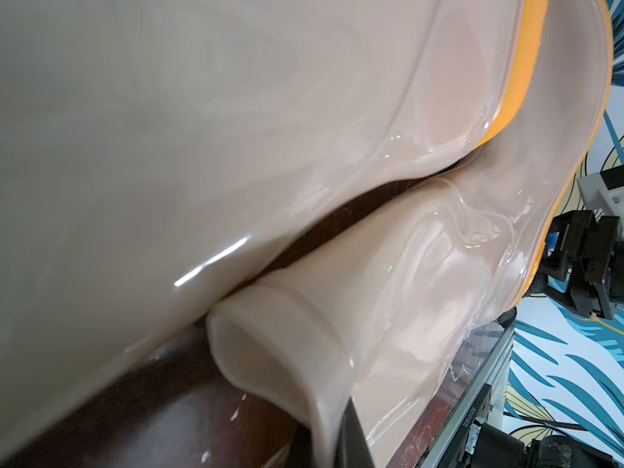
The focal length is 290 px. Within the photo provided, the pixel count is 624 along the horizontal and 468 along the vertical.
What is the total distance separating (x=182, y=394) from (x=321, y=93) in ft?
0.317

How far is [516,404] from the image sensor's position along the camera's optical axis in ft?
2.078

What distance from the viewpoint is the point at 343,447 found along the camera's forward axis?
68 mm

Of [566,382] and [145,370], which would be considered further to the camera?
[566,382]

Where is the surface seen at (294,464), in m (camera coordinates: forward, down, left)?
(0.064, 0.049, 0.004)

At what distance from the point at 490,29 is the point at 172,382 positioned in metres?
0.138

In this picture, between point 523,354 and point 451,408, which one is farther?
point 523,354

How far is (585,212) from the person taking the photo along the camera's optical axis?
26.6cm

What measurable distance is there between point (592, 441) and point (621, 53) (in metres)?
0.677

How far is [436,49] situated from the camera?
75 mm

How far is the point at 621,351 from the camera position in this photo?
493 millimetres

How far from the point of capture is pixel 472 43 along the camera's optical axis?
7.9 centimetres

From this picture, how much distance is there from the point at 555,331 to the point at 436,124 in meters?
0.700

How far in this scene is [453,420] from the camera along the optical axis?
1.164ft

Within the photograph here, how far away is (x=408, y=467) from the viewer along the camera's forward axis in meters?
0.256

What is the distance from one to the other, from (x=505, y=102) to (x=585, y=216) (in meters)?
0.262

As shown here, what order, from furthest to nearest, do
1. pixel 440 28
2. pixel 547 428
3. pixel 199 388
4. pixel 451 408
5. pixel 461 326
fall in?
pixel 547 428 → pixel 451 408 → pixel 461 326 → pixel 199 388 → pixel 440 28

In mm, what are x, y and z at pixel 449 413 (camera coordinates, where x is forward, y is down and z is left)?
(332, 202, -166)

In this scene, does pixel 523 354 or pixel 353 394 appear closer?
pixel 353 394

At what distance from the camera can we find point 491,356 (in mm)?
495

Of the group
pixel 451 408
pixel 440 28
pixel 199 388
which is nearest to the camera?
pixel 440 28

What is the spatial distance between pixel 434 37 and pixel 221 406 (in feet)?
0.428

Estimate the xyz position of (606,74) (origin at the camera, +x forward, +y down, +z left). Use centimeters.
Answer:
(16.4, -8.9, -17.5)
